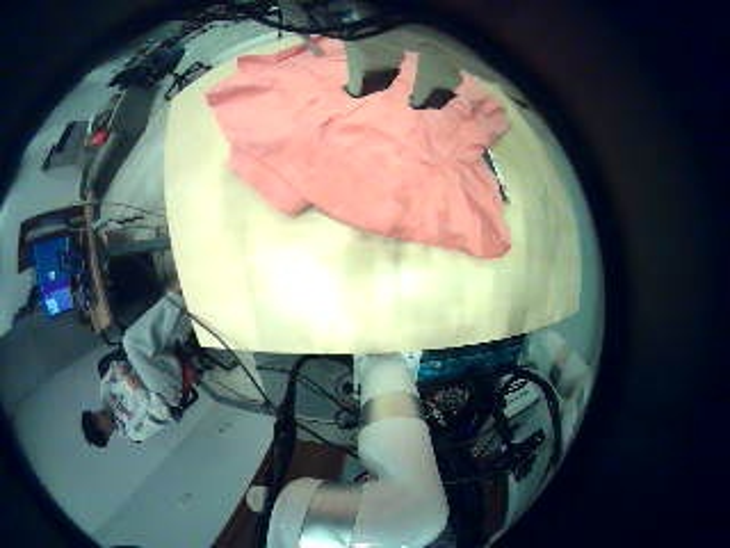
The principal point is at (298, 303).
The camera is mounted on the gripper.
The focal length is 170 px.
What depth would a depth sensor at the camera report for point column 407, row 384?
206 millimeters.
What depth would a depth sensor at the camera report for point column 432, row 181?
163 millimeters.
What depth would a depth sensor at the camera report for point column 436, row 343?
232 millimeters.
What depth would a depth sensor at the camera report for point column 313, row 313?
280 millimeters.
